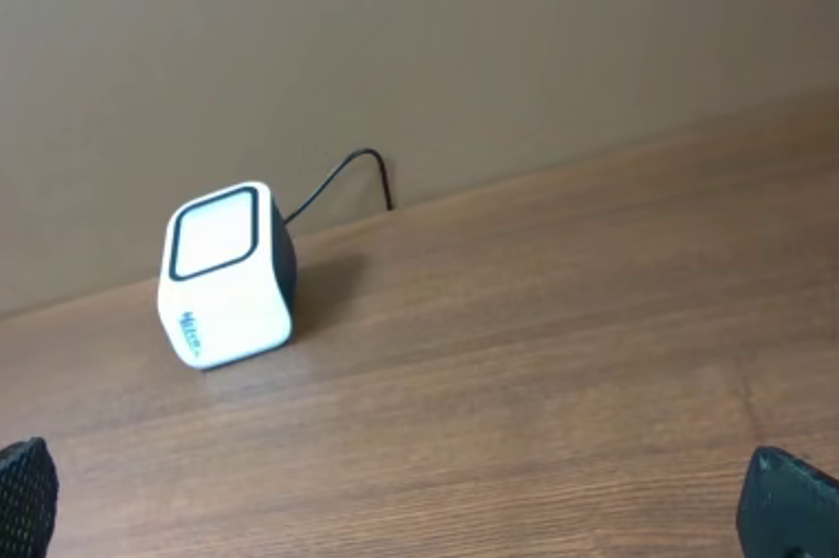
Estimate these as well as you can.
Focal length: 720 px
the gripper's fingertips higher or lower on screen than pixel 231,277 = lower
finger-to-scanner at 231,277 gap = 41.4 centimetres
